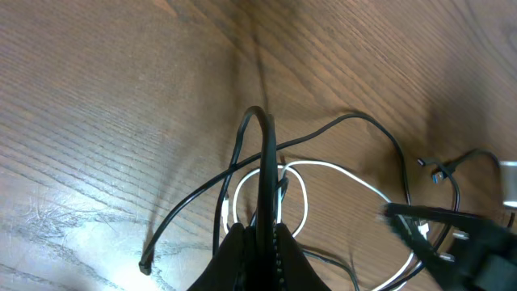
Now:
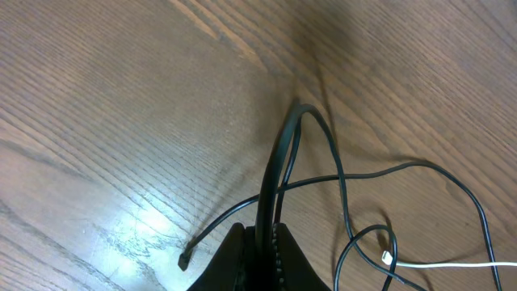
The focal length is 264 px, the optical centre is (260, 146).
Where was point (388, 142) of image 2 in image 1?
[313, 89]
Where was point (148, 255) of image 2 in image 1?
[61, 235]
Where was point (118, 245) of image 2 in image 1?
[19, 231]
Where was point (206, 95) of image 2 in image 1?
[104, 46]
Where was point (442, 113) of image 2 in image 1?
[361, 57]
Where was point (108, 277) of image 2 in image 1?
[13, 267]
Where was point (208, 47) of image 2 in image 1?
out of view
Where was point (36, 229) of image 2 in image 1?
out of view
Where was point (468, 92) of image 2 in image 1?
[384, 35]
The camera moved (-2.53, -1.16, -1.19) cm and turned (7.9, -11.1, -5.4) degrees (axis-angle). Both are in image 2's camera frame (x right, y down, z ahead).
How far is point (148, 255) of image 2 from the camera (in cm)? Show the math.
In image 1: (61, 235)
Lens distortion: small
Corrected for the turn = (61, 235) rotated by (-7.9, 11.1, 5.4) degrees = (116, 248)
Parallax in x = 116 - 148 = -32 px
Pixels from centre = 116 - 260 = -144 px
Depth = (focal length * move right - pixels from centre * move ahead) / parallax = (264 * (-2.53) - (-144) * (-1.19)) / (-32) = (-667.92 - 171.36) / (-32) = -839.28 / (-32) = 26.2 cm
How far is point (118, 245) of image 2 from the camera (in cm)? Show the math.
In image 1: (19, 231)
Lens distortion: small
Corrected for the turn = (19, 231) rotated by (-7.9, 11.1, 5.4) degrees = (84, 239)
Parallax in x = 84 - 118 = -34 px
Pixels from centre = 84 - 260 = -176 px
Depth = (focal length * move right - pixels from centre * move ahead) / parallax = (264 * (-2.53) - (-176) * (-1.19)) / (-34) = (-667.92 - 209.44) / (-34) = -877.36 / (-34) = 25.8 cm
